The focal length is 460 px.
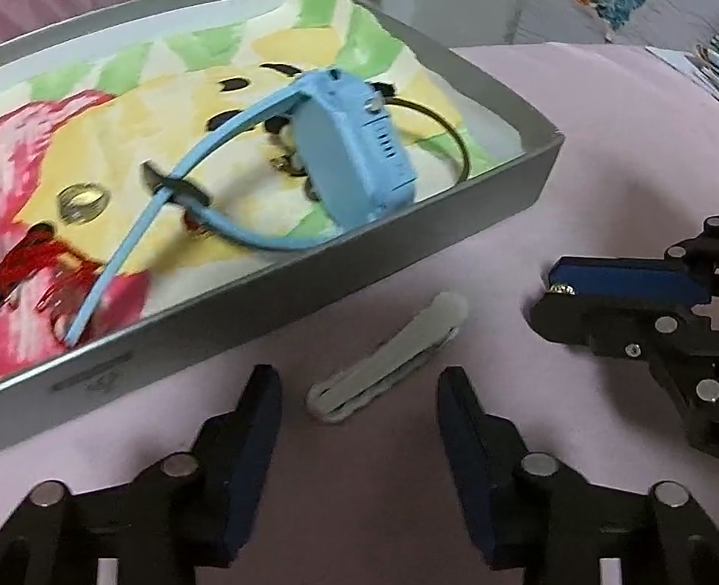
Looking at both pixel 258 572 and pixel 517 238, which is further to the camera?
pixel 517 238

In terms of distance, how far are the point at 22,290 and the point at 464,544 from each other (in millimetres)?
161

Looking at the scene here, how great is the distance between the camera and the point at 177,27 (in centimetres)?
25.5

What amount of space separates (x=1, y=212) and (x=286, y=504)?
16.5cm

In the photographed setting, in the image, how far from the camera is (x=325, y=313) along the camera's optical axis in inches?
5.72

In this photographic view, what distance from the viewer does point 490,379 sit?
13.8 centimetres

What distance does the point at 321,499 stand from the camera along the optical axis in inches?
4.37

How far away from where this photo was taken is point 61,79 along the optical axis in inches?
8.51

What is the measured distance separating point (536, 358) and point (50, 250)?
0.573 ft

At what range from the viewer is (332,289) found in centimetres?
13.8

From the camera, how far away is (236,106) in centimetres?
20.6

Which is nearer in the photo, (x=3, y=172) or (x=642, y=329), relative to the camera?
(x=642, y=329)

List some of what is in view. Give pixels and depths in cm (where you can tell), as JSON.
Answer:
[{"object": "silver ring", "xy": [82, 200]}, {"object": "blue watch", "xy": [344, 147], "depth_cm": 12.6}, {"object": "grey tray", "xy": [389, 251], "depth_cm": 13.9}, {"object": "small red-and-gold ring", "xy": [562, 290]}, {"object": "grey hair clip", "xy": [389, 359], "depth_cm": 13.4}]

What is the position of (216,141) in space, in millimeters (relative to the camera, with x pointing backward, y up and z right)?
(-115, 41, -39)

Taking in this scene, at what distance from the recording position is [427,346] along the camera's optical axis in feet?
0.443

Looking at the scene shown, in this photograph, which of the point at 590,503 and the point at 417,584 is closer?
the point at 590,503

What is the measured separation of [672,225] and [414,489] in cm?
19.3

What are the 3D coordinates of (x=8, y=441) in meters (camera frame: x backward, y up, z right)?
(-0.097, -0.044, -0.099)
